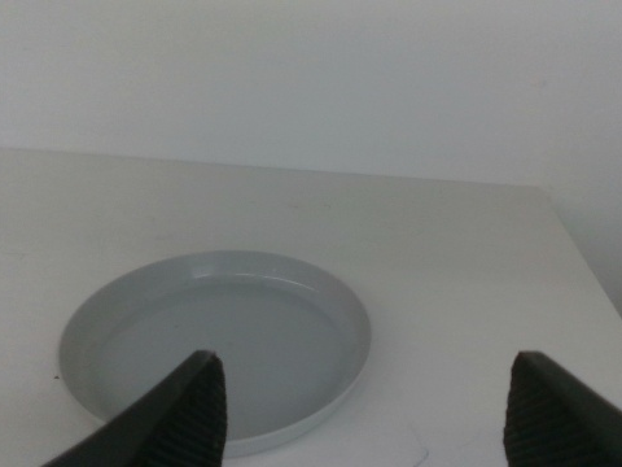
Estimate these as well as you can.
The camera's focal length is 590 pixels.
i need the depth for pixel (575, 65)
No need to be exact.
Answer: 583 mm
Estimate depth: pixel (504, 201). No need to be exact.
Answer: 611 mm
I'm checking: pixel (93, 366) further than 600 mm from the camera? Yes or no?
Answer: no
